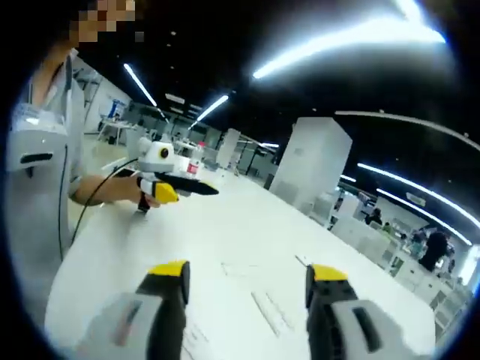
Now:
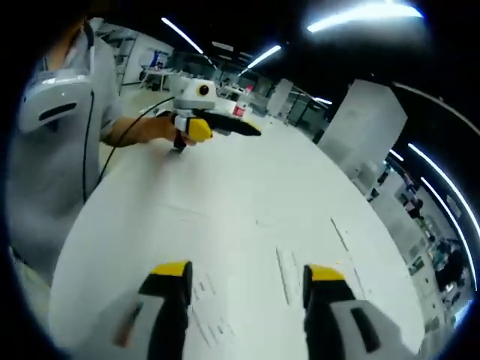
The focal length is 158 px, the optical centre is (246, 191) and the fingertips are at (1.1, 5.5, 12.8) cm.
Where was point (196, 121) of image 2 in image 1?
[161, 185]
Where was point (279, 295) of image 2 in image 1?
[264, 331]
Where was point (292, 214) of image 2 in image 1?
[258, 259]
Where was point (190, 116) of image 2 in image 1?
[155, 180]
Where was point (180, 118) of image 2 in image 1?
[146, 181]
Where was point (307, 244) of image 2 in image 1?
[278, 282]
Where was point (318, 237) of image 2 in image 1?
[287, 274]
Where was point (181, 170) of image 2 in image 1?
[147, 230]
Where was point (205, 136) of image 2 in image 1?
[171, 200]
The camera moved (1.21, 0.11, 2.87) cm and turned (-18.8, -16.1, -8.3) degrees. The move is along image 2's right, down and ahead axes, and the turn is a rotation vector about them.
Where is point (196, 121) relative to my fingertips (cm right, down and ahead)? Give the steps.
Match in image 1: (161, 185)
Lens distortion: too large to triangulate
Estimated depth ≈ 21.6 cm
Right of the camera ≈ -7.8 cm
Down from the camera ≈ -10.8 cm
Offset = (right, down, depth) - fingertips = (-7.8, -10.8, 21.6) - (1.1, 5.5, 12.8) = (-8.9, -16.3, 8.8) cm
Between the fingers? no
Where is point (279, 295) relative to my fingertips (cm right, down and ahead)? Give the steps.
Match in image 1: (264, 331)
Lens distortion: too large to triangulate
Estimated depth ≈ 18.9 cm
Right of the camera ≈ 4.7 cm
Down from the camera ≈ 15.1 cm
Offset = (right, down, depth) - fingertips = (4.7, 15.1, 18.9) - (1.1, 5.5, 12.8) = (3.6, 9.6, 6.1) cm
Between the fingers? no
